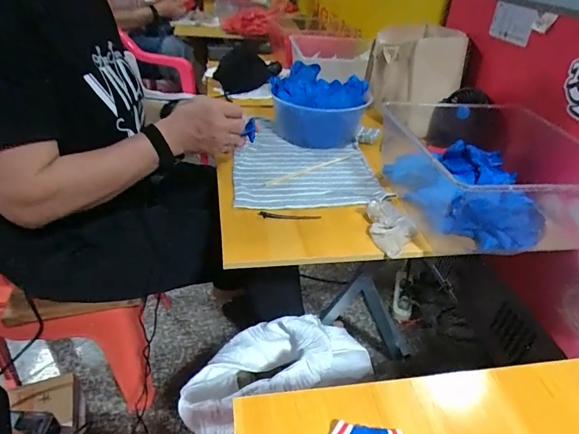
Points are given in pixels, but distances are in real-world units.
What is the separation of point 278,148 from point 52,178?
488 mm

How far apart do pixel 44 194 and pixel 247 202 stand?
12.78 inches

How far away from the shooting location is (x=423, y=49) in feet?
3.530

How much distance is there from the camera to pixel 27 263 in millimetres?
772

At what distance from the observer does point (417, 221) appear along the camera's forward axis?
67.4 cm

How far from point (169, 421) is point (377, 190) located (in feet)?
2.438

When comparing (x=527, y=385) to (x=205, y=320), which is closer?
(x=527, y=385)

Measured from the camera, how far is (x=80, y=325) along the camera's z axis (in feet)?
2.782

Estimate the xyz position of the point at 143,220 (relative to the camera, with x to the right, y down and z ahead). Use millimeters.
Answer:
(-289, 7, 790)

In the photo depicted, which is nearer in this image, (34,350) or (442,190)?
(442,190)

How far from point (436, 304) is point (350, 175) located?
0.660m

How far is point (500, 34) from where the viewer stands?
1067mm

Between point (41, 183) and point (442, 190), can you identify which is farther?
point (442, 190)

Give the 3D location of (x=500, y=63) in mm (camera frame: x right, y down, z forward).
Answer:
(561, -409, 1059)

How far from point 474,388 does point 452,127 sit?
69.7 cm

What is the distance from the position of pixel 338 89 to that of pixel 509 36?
0.454m

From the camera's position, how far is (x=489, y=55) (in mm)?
1093

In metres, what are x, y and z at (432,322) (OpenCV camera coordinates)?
(0.449, 0.334, 1.256)

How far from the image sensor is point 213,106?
2.339ft

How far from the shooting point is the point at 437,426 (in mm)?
442

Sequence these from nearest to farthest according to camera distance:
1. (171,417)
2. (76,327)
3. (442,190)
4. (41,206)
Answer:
(41,206) → (442,190) → (76,327) → (171,417)

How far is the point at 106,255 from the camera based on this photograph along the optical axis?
0.797 m

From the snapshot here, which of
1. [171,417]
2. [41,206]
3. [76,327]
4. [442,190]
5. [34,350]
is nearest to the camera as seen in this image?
[41,206]
